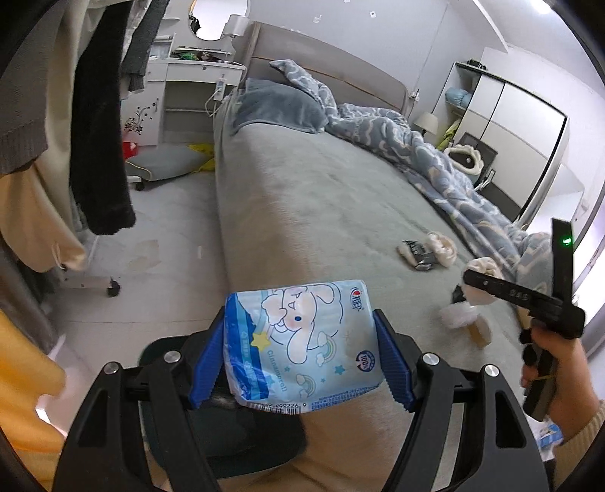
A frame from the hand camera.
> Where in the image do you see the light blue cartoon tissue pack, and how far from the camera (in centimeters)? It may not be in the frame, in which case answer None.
(303,340), 9.6 centimetres
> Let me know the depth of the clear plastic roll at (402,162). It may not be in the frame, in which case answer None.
None
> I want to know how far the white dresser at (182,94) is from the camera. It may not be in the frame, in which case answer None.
117.5 centimetres
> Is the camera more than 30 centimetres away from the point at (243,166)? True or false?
True
